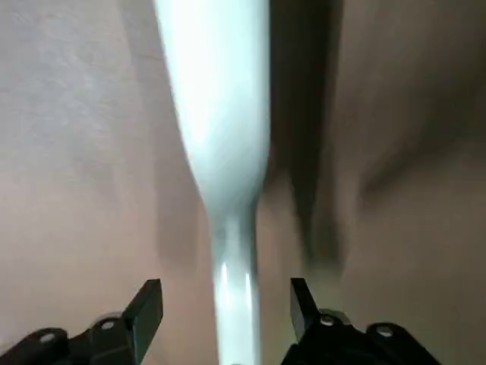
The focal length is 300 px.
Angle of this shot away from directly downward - 32°
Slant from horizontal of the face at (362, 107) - 0°
